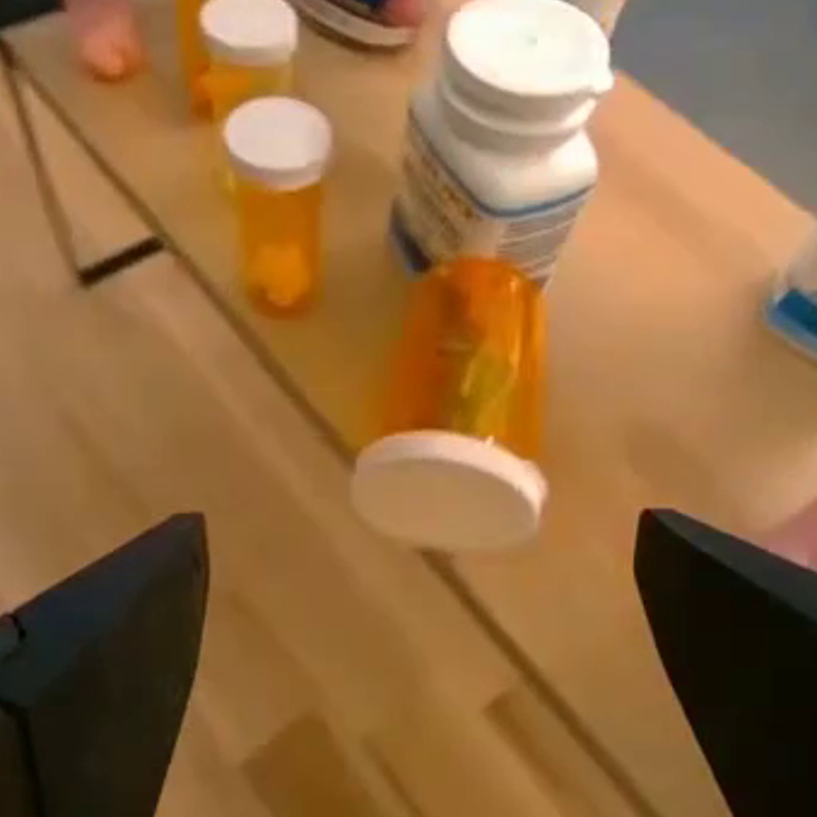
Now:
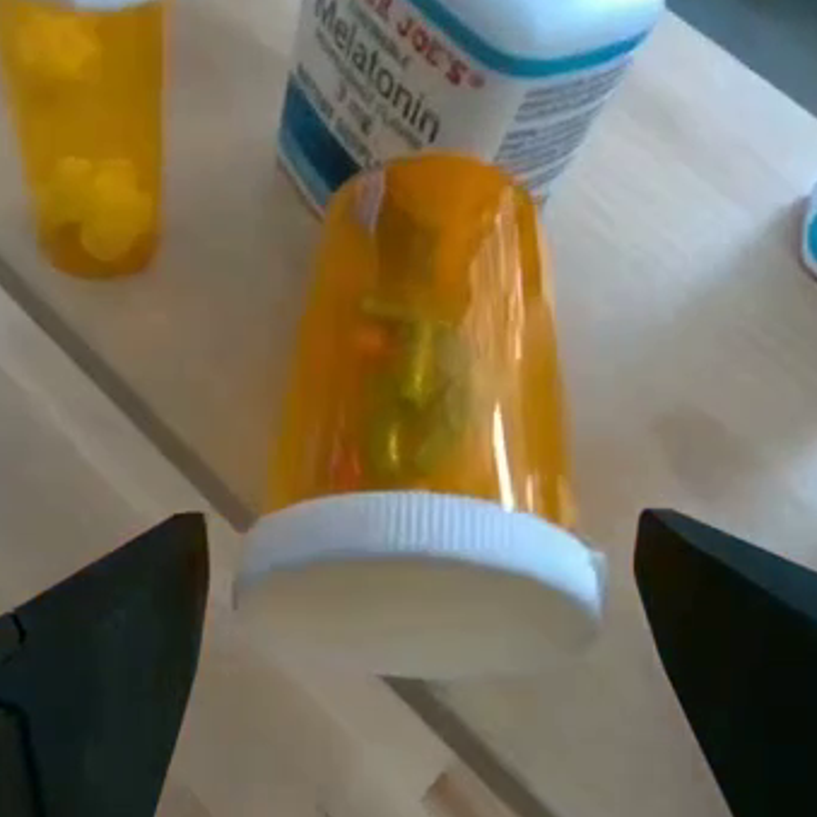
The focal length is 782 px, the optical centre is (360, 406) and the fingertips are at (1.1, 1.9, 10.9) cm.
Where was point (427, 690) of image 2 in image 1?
[447, 559]
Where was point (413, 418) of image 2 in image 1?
[464, 405]
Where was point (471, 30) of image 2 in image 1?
[472, 192]
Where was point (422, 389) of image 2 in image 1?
[469, 392]
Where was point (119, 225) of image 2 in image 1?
[291, 287]
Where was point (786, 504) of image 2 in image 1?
[728, 497]
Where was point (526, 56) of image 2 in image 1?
[503, 207]
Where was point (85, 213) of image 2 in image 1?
[274, 280]
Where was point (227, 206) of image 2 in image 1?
[356, 273]
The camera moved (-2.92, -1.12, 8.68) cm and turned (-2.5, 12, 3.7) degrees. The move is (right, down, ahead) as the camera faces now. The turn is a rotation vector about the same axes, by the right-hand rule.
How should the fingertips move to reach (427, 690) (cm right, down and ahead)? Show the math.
Match in image 1: (447, 559)
Lens distortion: small
With the camera's turn undone = (447, 559) rotated by (2.5, -12, -3.7) degrees = (291, 523)
Disparity in y = 523 - 690 = -167 px
Pixels from centre = 523 - 406 = 117 px
Depth = (focal length * move down - pixels from centre * move ahead) / disparity = (782 * (-1.12) - 117 * 8.68) / (-167) = (-875.84 - 1015.56) / (-167) = -1891.4 / (-167) = 11.3 cm
Right of the camera = (x - centre x) * depth / focal length = (427 - 360) * 11.3 / 782 = 1.0 cm
Down from the camera = (y - centre y) * depth / focal length = (690 - 406) * 11.3 / 782 = 4.1 cm
Offset = (right, down, depth) - fingertips = (1.0, 4.1, 11.3) - (1.1, 1.9, 10.9) = (-0.1, 2.2, 0.4) cm
If I closed now, would that point be between the fingertips? no
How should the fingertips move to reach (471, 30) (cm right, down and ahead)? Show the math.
Match in image 1: (472, 192)
Lens distortion: small
With the camera's turn undone = (472, 192) rotated by (2.5, -12, -3.7) degrees = (293, 155)
Disparity in x = 293 - 471 = -178 px
Pixels from centre = 293 - 360 = -67 px
Depth = (focal length * move right - pixels from centre * move ahead) / disparity = (782 * (-2.92) - (-67) * 8.68) / (-178) = (-2283.44 - (-581.56)) / (-178) = -1701.88 / (-178) = 9.6 cm
Right of the camera = (x - centre x) * depth / focal length = (471 - 360) * 9.6 / 782 = 1.4 cm
Down from the camera = (y - centre y) * depth / focal length = (30 - 406) * 9.6 / 782 = -4.6 cm
Offset = (right, down, depth) - fingertips = (1.4, -4.6, 9.6) - (1.1, 1.9, 10.9) = (0.3, -6.5, -1.3) cm
If I closed now, would that point be between the fingertips? no
